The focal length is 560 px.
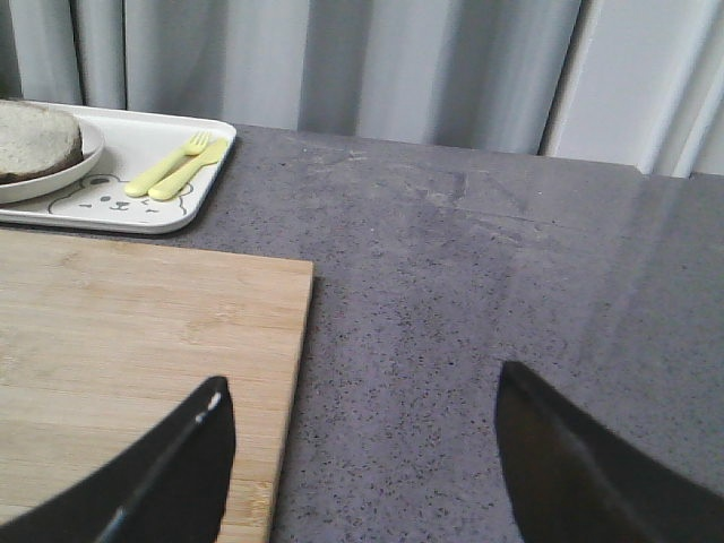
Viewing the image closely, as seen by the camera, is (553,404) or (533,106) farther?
(533,106)

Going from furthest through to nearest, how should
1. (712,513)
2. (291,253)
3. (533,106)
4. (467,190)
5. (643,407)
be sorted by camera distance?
1. (533,106)
2. (467,190)
3. (291,253)
4. (643,407)
5. (712,513)

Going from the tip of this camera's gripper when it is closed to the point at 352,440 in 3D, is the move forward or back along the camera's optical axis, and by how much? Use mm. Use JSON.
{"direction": "forward", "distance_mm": 196}

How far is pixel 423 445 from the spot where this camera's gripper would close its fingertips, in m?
0.215

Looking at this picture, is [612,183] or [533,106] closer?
[612,183]

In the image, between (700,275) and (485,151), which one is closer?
(700,275)

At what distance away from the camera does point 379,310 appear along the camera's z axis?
0.416 metres

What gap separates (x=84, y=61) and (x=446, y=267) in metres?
0.541

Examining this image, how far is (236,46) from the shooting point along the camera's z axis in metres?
0.720

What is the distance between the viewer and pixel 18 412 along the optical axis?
0.287m

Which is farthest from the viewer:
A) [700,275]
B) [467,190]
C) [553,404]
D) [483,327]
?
[467,190]

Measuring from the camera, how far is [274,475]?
0.271m

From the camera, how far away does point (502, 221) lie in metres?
0.564

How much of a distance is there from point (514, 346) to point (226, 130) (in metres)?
0.436

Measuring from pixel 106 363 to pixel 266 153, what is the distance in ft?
1.246

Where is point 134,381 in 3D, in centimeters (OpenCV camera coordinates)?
(-12.4, 6.8, 31.1)

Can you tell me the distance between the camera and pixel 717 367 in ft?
1.317

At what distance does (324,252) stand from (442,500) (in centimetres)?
24.2

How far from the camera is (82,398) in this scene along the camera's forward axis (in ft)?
0.977

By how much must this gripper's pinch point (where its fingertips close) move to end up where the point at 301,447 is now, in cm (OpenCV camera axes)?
(-3.4, 7.1, 18.9)

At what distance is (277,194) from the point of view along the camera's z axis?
0.563 meters

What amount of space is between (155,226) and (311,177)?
0.651ft

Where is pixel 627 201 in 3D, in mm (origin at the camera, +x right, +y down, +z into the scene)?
(306, -64, 638)

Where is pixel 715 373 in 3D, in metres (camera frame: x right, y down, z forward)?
(0.251, 0.081, 0.395)

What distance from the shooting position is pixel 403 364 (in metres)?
0.369

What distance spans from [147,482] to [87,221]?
17.06 inches

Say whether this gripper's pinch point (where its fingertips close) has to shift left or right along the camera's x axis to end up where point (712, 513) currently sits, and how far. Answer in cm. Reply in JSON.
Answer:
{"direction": "right", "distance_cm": 3.7}
